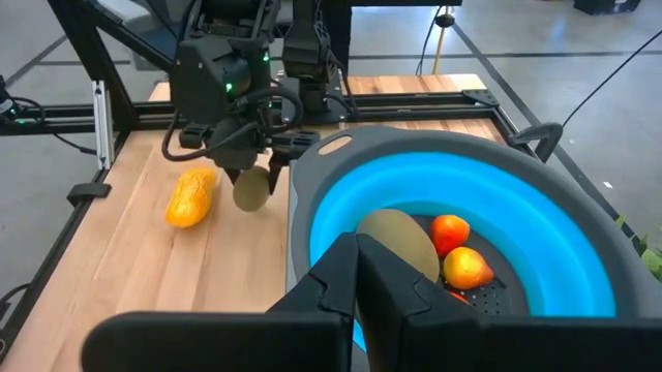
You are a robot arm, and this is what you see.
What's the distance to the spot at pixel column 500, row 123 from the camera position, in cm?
Estimated at 65 cm.

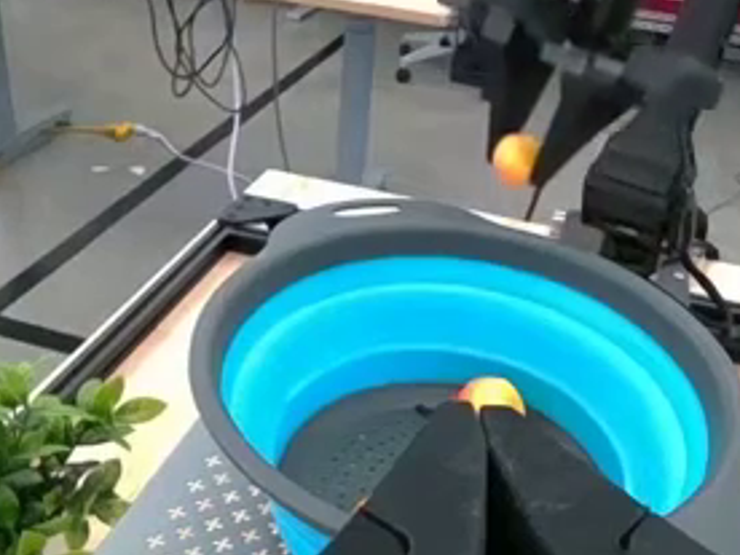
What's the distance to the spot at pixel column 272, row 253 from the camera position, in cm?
Estimated at 36 cm.

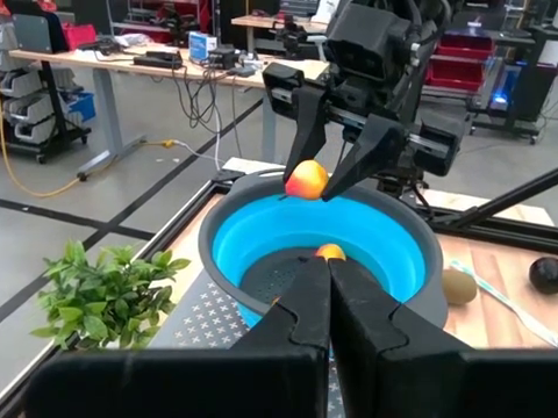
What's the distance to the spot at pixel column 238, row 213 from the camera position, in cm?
Estimated at 36 cm.

